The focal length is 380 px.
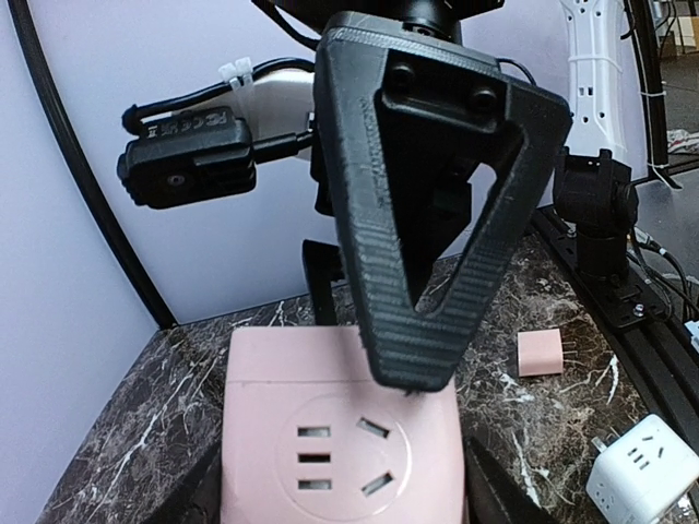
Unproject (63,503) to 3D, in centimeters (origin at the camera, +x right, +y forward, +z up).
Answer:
(-36.8, 33.1, -32.0)

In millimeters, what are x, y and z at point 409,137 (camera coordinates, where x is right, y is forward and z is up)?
(17, 91, 32)

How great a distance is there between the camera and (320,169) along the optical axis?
0.439ft

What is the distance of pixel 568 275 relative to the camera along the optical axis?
403mm

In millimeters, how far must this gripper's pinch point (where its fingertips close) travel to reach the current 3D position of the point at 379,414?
21

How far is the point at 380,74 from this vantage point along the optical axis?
7.7cm

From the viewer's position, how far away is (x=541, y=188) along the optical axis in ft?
0.253

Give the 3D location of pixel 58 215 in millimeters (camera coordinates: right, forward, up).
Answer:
(-514, 547, 87)

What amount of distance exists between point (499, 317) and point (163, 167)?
0.376 metres

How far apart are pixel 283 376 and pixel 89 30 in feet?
2.444

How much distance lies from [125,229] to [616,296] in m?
0.821

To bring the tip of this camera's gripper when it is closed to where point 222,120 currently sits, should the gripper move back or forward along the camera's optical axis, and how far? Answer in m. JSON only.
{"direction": "forward", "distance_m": 0.036}

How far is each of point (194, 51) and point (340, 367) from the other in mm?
598

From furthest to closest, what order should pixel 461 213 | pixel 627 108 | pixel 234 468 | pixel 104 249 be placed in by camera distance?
pixel 104 249, pixel 627 108, pixel 461 213, pixel 234 468

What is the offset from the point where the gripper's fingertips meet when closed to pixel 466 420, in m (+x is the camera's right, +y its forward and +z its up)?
(0.109, 0.206, -0.085)

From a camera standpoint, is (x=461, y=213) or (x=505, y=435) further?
(x=505, y=435)

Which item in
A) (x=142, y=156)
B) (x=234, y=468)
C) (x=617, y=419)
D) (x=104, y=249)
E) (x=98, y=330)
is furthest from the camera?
(x=104, y=249)

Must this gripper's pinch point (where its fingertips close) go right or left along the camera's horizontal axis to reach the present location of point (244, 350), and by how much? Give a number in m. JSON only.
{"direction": "left", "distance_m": 0.027}

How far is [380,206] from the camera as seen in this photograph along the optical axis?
0.075 meters

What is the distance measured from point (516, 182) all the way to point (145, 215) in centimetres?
71.6

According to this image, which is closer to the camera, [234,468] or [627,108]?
[234,468]

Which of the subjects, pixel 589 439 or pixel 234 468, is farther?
pixel 589 439

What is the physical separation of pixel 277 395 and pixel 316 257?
0.106 m

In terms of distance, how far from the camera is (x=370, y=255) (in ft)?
0.241

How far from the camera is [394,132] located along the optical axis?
9.1 centimetres

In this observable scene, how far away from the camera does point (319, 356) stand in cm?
9.1

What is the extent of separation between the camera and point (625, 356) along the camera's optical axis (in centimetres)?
27.3
